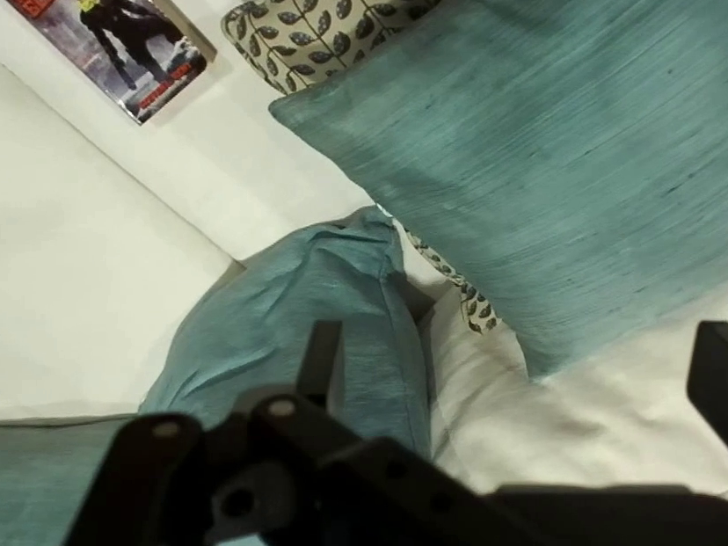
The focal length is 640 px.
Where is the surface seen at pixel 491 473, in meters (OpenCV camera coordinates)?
(0.121, 0.191, 0.609)

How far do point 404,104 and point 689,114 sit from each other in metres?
0.18

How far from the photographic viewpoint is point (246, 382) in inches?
25.88

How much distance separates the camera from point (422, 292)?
80.8 centimetres

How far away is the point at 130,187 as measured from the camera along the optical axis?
73.9 cm

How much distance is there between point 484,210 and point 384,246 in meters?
0.29

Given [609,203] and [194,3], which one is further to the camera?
[194,3]

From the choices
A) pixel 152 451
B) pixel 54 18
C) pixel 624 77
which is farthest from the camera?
pixel 54 18

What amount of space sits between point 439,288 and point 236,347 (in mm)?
264

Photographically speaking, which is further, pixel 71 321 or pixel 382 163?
pixel 71 321

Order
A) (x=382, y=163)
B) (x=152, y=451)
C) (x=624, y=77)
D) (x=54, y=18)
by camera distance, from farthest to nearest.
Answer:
(x=54, y=18)
(x=382, y=163)
(x=624, y=77)
(x=152, y=451)

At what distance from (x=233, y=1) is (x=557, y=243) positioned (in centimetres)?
39.2

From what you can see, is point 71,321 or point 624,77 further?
point 71,321

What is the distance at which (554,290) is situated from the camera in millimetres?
507

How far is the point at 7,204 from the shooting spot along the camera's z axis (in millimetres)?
748

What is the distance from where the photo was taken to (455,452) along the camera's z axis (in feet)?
2.10

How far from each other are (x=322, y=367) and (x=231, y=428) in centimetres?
2.3

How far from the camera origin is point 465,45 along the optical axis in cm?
40.6

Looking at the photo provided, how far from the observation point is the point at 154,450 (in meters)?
0.10

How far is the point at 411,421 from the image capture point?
62.0 cm

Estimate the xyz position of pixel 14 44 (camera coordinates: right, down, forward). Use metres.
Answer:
(-0.346, -0.227, 0.660)

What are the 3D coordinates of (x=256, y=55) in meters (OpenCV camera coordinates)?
(-0.092, -0.187, 0.561)

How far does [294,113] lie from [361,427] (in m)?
0.29
